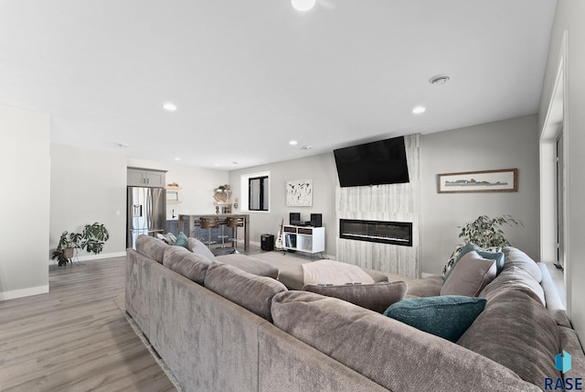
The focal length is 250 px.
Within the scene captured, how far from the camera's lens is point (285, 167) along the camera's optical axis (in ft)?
22.1

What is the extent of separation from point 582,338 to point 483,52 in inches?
79.5

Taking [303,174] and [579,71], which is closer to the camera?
[579,71]

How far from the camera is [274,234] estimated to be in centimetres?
690

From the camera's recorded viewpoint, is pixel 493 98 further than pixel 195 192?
No

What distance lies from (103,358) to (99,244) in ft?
13.6

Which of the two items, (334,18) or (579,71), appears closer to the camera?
(579,71)

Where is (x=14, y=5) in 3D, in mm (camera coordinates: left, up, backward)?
(1699, 1164, -1540)

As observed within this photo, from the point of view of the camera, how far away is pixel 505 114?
3.33m

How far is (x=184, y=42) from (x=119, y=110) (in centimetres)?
193

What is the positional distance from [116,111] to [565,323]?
4.36 m

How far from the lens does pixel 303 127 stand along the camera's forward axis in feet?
12.8

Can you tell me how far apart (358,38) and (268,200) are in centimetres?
591

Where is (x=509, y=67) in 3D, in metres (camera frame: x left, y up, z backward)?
(-1.89, 1.12, -2.20)

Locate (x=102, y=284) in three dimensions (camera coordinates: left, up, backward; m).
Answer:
(2.88, -1.34, -3.83)

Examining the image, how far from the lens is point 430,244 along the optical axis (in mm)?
4211

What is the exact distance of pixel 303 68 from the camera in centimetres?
221

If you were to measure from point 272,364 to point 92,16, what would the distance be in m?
2.27

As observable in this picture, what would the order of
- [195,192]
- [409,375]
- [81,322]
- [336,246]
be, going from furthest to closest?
[195,192] > [336,246] > [81,322] > [409,375]

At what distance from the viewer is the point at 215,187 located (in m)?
8.17

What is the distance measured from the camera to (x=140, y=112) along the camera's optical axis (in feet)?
10.7

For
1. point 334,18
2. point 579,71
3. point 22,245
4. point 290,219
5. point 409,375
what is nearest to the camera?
point 409,375

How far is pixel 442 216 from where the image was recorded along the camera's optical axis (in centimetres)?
409
